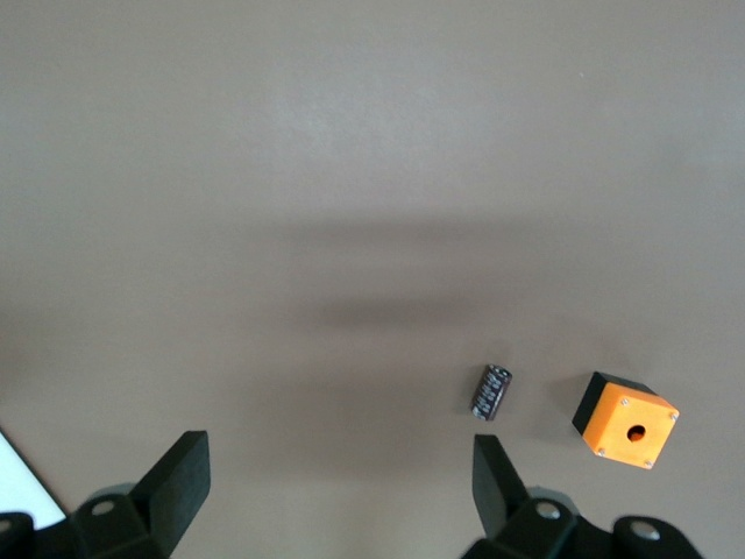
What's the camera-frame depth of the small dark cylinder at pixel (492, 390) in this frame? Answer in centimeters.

approximately 53.0 cm

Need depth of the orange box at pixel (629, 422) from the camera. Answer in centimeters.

approximately 49.8 cm

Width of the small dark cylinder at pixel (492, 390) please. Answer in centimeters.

approximately 3.2 cm

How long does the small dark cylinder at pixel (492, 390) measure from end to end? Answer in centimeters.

approximately 6.9 cm

